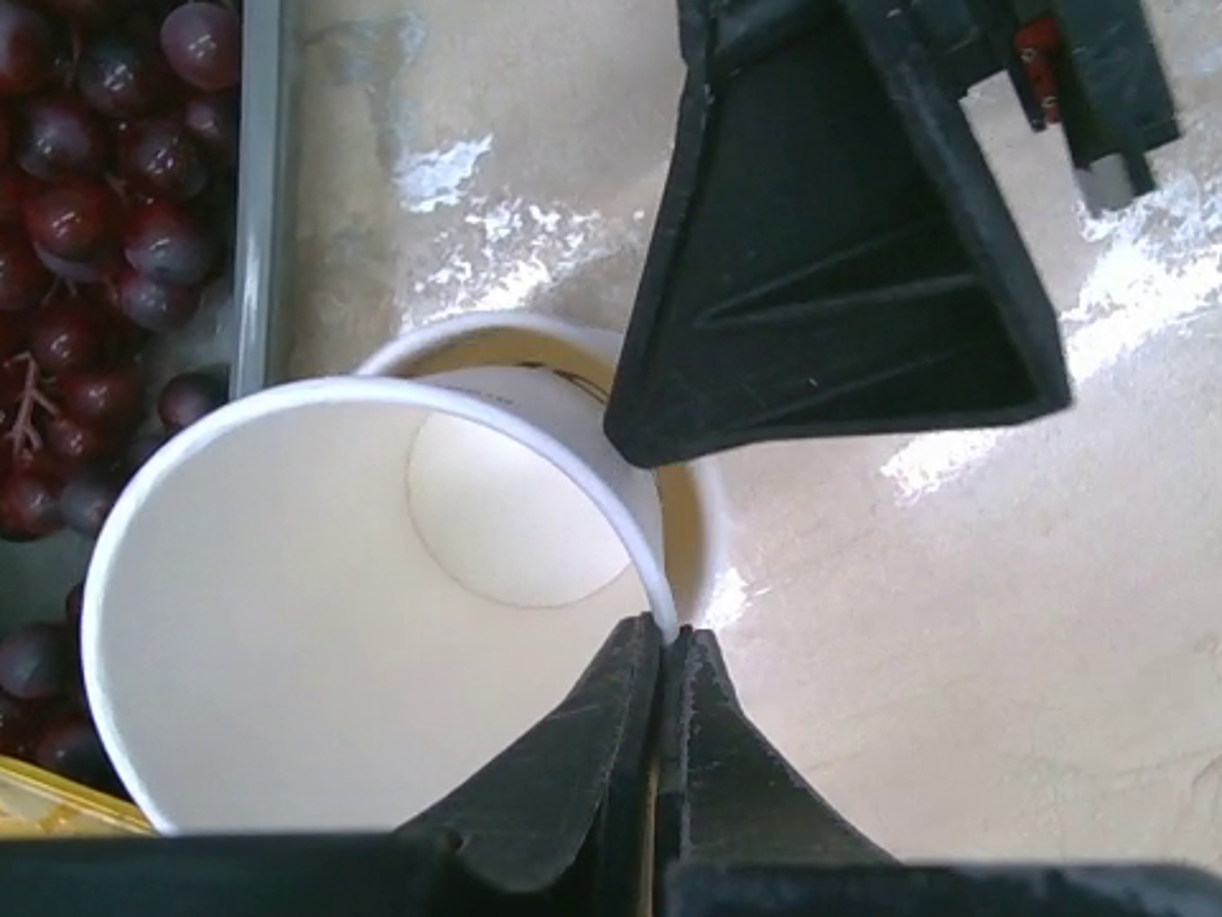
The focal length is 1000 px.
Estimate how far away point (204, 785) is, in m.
0.15
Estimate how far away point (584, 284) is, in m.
0.30
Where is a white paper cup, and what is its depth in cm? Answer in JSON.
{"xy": [357, 579], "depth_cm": 19.1}
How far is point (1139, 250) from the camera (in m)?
0.31
